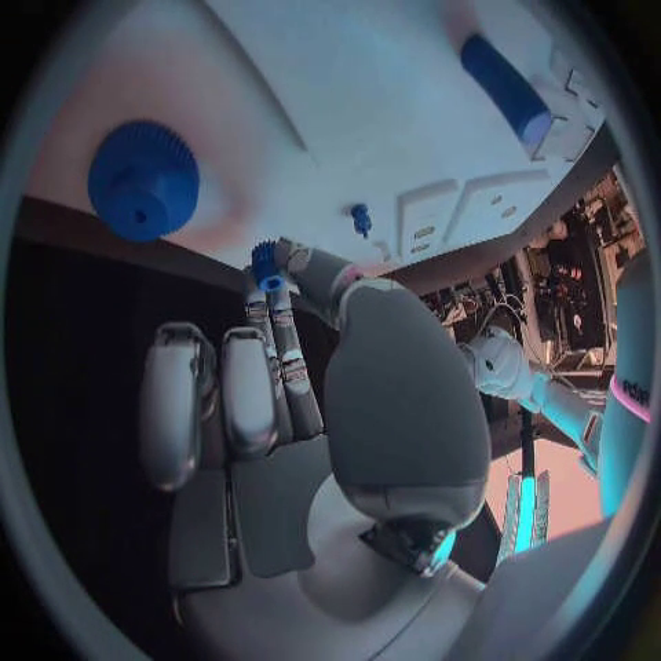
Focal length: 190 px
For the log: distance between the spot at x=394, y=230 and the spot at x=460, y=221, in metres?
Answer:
around 0.079 metres
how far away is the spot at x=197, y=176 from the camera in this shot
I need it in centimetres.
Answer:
around 6.4 centimetres
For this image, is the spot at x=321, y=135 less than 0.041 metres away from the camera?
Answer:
no
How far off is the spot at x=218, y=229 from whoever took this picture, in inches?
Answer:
around 4.4 inches
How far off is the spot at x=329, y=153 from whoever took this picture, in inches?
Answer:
around 3.3 inches
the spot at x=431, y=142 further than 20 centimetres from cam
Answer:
no
